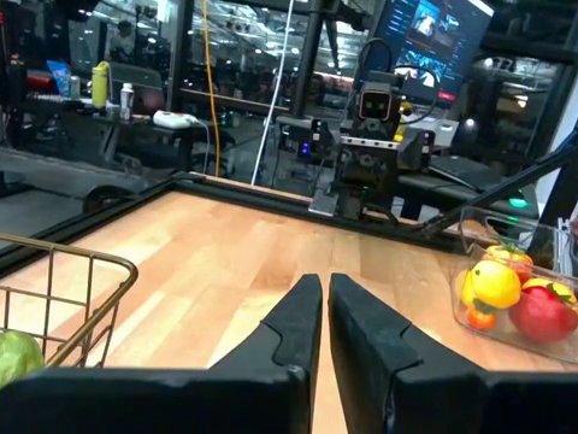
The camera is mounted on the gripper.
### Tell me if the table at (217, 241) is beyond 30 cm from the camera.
yes

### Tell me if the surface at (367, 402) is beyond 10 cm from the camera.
no

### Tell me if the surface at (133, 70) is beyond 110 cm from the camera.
yes

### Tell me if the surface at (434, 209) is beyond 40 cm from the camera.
yes

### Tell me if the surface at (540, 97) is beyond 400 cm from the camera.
no

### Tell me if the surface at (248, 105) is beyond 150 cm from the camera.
yes

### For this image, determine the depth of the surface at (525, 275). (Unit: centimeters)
45.7 cm

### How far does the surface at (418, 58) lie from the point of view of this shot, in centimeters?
115.1 cm

